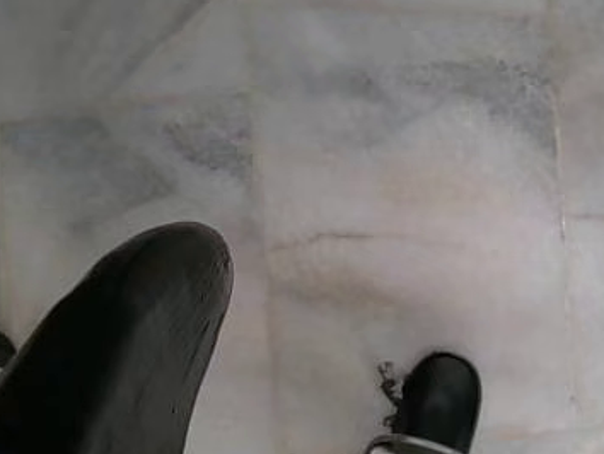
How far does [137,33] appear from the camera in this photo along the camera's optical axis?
27.01 inches

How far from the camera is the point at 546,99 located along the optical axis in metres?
0.61

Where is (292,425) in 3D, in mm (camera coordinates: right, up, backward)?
(-9, -185, -628)

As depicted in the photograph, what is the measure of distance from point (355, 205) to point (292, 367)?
0.16 meters

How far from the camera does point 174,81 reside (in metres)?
0.68

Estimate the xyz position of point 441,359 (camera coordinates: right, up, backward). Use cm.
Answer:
(12.5, -11.9, -60.5)

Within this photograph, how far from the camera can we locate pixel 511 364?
23.57 inches

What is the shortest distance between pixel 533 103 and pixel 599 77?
63mm

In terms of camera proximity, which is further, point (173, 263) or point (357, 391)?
point (357, 391)

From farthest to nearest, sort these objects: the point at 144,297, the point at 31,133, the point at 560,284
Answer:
1. the point at 31,133
2. the point at 560,284
3. the point at 144,297

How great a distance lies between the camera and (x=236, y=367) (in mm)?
643

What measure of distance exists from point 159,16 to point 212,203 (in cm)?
19.0

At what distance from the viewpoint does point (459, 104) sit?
0.63m

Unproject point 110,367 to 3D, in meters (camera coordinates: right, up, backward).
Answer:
(-0.019, -0.014, -0.068)

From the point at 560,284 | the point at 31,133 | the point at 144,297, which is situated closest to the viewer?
the point at 144,297

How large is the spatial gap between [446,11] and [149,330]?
61.7cm

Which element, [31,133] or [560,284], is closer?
[560,284]

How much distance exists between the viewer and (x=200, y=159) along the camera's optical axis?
0.67 m

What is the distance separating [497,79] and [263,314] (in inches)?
12.02

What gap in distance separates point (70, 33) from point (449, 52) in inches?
14.54

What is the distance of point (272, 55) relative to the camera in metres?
0.66

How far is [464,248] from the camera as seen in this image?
61.5cm
